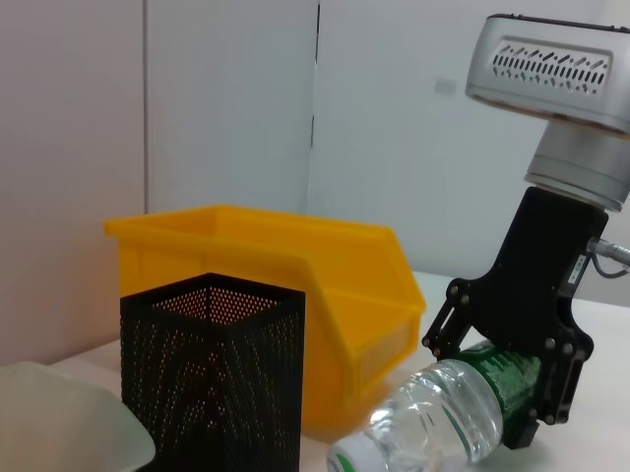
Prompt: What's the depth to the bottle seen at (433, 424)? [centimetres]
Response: 30.4cm.

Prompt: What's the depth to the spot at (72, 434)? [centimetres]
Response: 31.4cm.

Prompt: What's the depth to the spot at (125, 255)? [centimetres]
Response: 46.3cm.

